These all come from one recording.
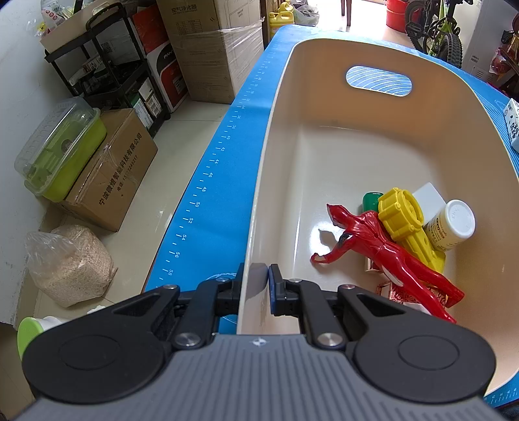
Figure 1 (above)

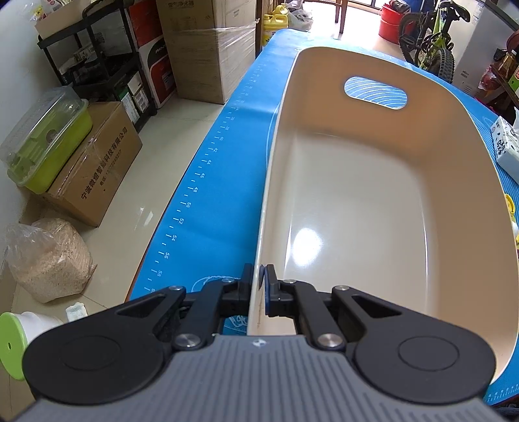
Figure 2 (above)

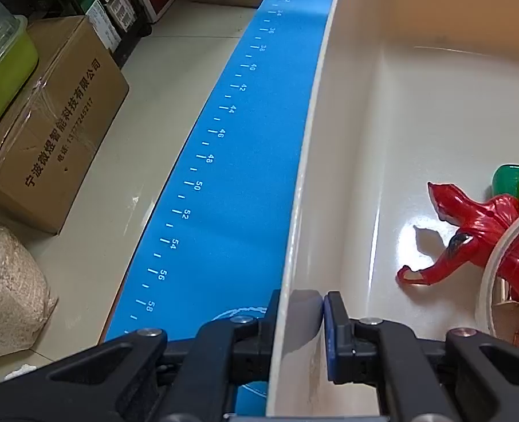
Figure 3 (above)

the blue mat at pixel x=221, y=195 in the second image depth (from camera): 25.3 centimeters.
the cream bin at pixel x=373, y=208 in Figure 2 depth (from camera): 24.4 centimeters.
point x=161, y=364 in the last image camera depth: 8.5 centimeters.
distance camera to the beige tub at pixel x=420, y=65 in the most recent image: 26.4 centimeters.
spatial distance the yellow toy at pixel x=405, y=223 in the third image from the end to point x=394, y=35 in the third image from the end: 200.9 centimeters.
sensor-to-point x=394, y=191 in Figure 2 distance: 25.4 centimeters.
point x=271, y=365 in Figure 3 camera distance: 9.3 centimeters.
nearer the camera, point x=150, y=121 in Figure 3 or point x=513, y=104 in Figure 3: Point x=513, y=104 in Figure 3.
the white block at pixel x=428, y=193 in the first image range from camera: 20.3 centimeters.
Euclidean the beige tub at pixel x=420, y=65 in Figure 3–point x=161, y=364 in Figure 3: 25.7 centimeters.
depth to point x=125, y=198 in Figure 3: 80.9 centimeters.
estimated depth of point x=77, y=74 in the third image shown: 76.3 centimeters.
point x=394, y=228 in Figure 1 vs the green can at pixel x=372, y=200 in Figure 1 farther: The green can at pixel x=372, y=200 in Figure 1.
